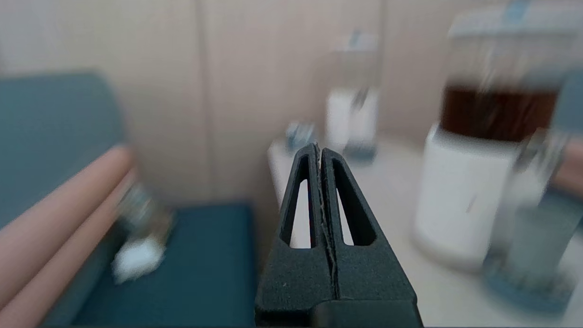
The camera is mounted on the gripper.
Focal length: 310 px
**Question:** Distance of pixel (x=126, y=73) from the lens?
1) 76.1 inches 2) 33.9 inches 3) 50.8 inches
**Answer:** 3

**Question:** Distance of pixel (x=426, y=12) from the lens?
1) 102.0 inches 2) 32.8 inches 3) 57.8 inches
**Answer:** 3

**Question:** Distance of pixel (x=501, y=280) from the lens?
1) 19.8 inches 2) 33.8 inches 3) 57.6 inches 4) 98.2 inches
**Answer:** 1

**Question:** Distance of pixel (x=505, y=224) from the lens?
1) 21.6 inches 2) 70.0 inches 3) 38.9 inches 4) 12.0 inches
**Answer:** 1

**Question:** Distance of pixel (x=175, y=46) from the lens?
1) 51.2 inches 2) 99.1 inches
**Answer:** 1

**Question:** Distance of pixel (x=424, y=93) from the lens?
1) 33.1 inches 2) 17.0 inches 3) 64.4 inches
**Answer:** 3

